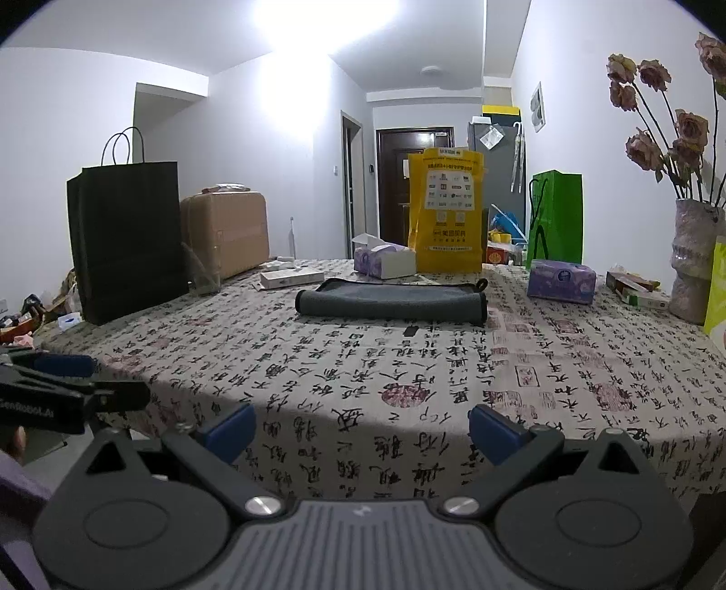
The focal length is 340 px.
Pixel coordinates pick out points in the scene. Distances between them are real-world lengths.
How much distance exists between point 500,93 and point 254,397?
4208 mm

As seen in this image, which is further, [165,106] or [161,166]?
[165,106]

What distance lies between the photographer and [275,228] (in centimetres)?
318.7

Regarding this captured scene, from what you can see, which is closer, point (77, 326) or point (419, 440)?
point (419, 440)

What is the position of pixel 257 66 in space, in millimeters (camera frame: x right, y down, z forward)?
(-1160, -2763, 2648)

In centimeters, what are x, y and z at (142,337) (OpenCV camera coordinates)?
(-36.1, 1.9, 45.9)

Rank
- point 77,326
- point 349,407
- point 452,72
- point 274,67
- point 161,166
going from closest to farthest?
point 349,407 → point 77,326 → point 161,166 → point 274,67 → point 452,72

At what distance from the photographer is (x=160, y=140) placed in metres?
3.154

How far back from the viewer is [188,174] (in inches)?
126.65

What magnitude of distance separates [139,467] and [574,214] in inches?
33.19

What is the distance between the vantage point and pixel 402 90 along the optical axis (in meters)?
3.983

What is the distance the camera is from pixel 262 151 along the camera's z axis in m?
2.958

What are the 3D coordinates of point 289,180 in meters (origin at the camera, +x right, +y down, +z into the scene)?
(-0.743, -1.415, 2.999)

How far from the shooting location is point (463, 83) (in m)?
3.527

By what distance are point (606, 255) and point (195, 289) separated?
1.487 metres

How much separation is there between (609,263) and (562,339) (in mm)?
1045

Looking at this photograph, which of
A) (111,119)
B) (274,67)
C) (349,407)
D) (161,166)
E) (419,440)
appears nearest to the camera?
(419,440)

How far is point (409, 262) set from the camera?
771 millimetres

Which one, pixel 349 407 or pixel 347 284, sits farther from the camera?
pixel 347 284

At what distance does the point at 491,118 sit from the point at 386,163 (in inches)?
85.30

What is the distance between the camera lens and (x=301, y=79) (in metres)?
2.639

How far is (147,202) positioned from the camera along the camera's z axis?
22.64 inches

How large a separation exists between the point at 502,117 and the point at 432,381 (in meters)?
3.484
